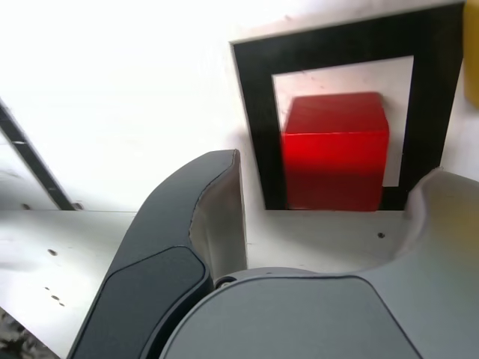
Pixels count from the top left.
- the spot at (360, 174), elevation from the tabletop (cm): 4.4
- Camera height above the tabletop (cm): 14.6
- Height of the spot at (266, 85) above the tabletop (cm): 0.0
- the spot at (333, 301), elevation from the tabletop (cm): 11.2
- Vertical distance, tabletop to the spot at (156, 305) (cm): 11.8
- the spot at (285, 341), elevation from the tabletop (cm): 12.1
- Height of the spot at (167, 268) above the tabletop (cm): 10.8
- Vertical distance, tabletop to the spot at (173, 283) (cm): 11.2
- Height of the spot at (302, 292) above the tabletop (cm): 11.1
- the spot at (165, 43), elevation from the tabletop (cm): 0.0
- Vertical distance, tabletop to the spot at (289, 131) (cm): 3.9
